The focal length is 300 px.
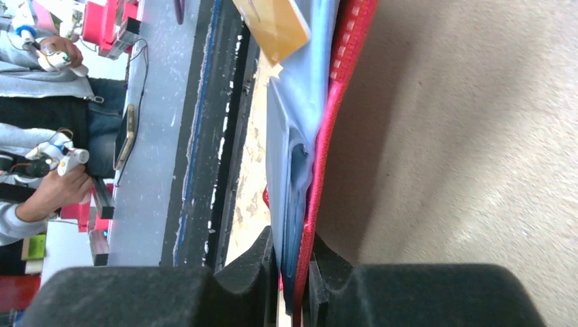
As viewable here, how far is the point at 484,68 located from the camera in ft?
0.334

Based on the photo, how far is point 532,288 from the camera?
8.6 cm

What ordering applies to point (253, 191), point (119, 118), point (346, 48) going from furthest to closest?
point (119, 118) → point (253, 191) → point (346, 48)

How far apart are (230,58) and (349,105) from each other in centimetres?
15.7

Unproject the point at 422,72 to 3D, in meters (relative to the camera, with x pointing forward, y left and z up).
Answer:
(0.120, -0.052, 0.039)

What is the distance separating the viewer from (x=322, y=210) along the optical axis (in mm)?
158

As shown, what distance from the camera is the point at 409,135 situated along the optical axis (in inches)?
4.80

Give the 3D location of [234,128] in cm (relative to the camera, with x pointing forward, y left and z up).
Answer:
(25.9, 5.2, 3.4)

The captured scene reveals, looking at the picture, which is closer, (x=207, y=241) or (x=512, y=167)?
(x=512, y=167)

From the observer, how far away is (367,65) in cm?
14.3

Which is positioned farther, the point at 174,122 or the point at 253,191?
the point at 174,122

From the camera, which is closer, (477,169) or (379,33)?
(477,169)

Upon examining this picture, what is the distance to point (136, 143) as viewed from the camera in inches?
21.31

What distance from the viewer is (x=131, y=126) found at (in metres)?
0.553

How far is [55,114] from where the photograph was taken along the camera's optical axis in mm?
835

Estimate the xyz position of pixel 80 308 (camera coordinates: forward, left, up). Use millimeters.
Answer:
(31, 23, -15)

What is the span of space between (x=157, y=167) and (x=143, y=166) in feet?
0.280

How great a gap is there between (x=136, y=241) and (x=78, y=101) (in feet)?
2.126

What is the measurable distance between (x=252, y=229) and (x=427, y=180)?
0.134 m

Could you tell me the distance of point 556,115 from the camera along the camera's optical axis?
0.085 meters

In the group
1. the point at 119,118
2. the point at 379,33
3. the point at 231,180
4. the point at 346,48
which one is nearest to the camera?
the point at 346,48

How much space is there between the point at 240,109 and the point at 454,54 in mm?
179

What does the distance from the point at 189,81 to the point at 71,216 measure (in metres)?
0.805
